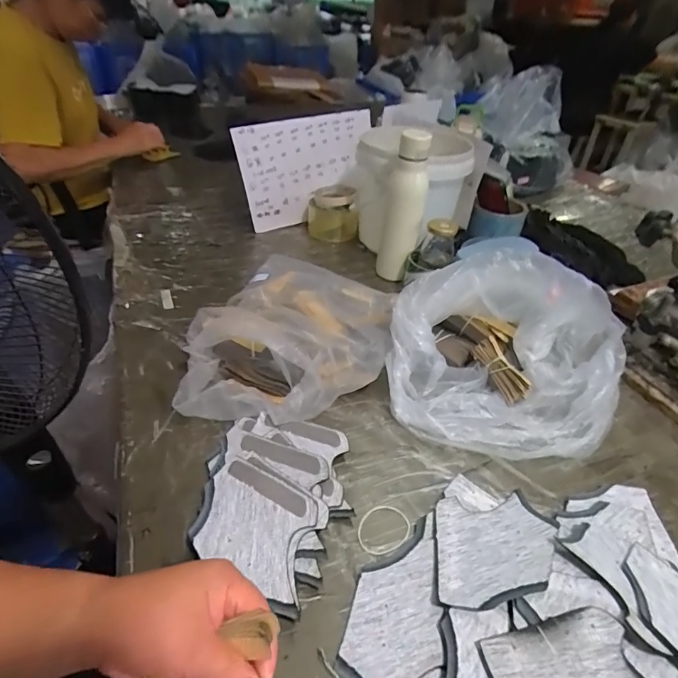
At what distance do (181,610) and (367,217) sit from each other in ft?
2.25

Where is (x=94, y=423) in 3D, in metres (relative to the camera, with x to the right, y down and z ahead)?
(-0.393, 0.137, 0.700)

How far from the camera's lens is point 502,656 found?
31.7 cm

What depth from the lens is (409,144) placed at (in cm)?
62.6

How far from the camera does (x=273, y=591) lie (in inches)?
13.57

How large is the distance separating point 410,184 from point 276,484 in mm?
505

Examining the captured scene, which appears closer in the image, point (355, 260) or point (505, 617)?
point (505, 617)

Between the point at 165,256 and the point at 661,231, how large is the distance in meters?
0.74

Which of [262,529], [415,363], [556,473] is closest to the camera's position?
[262,529]

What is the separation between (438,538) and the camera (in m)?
0.40

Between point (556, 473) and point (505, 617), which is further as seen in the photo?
point (556, 473)

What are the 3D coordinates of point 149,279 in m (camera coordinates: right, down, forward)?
(-0.321, -0.101, 0.736)

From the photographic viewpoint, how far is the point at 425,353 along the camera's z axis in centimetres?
53.8

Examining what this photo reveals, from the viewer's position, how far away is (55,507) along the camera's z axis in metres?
0.68

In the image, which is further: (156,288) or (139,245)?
(139,245)

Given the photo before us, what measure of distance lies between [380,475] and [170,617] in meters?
0.25

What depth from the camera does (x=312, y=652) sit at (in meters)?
0.33

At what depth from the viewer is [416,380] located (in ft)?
1.81

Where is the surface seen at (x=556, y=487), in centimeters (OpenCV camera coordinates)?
(23.0, 15.7, 45.9)

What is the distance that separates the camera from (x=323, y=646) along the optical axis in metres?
0.33

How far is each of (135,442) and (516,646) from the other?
39.8cm

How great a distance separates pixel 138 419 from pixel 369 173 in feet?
1.89

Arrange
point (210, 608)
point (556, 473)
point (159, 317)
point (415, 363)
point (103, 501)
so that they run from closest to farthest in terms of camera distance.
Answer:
point (210, 608) → point (556, 473) → point (415, 363) → point (159, 317) → point (103, 501)
